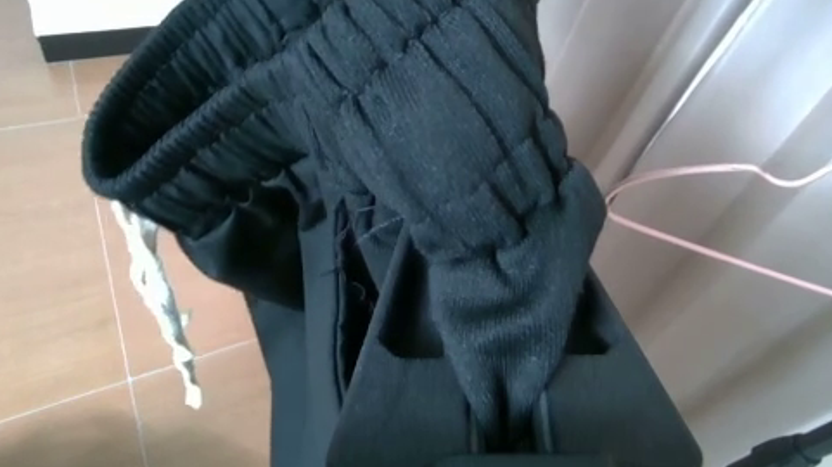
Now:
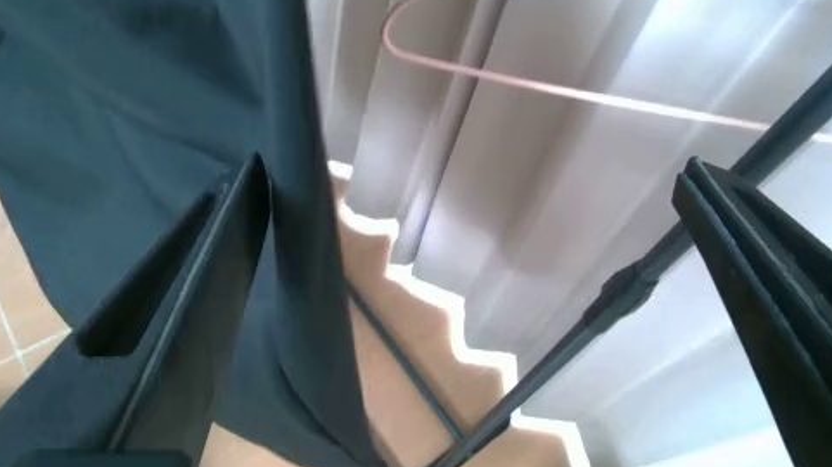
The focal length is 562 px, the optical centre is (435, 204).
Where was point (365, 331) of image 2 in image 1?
hidden
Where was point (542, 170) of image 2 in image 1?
[660, 294]
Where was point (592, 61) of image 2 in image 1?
[737, 202]
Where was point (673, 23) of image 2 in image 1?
out of view
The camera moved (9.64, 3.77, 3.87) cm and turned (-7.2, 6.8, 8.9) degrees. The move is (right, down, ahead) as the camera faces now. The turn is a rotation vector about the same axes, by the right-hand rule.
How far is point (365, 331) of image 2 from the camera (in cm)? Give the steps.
In image 1: hidden, so can't triangulate
Depth ≈ 129.0 cm
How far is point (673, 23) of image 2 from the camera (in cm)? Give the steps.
In image 1: out of view, so can't triangulate
Depth ≈ 63.6 cm
